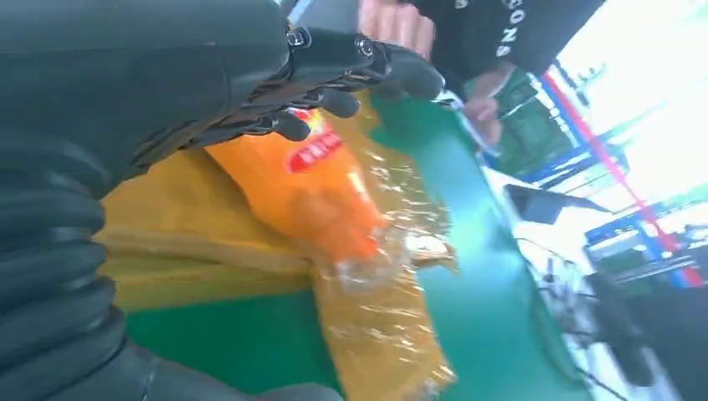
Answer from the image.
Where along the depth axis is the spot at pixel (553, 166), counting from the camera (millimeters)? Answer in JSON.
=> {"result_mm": 1991}
